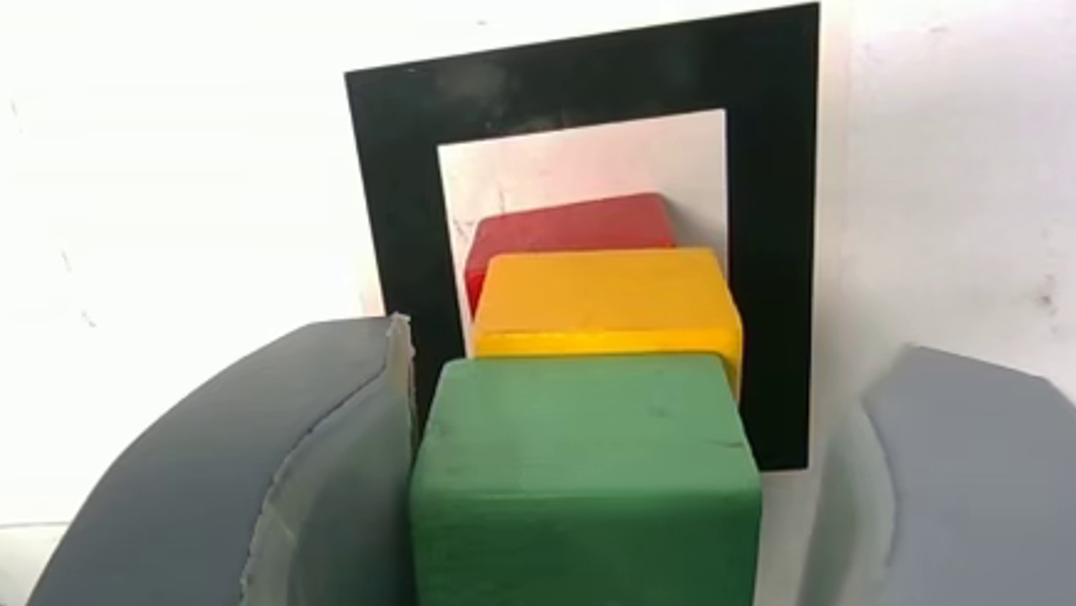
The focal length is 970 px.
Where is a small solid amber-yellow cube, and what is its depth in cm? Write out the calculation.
Position in the image: (609, 303)
Opposite edges: (482, 286), (741, 325)
Span in the image = √((741 − 482)² + (325 − 286)²) = 262 px
Real span ≈ 4.3 cm
Distance = focal length × real span / span in the image = 970 × 4.3 / 262 = 15.9 cm
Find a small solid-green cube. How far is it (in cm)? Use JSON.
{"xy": [587, 528], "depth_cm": 11.2}
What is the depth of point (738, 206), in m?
0.209
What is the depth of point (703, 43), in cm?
19.6
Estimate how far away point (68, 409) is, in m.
0.260
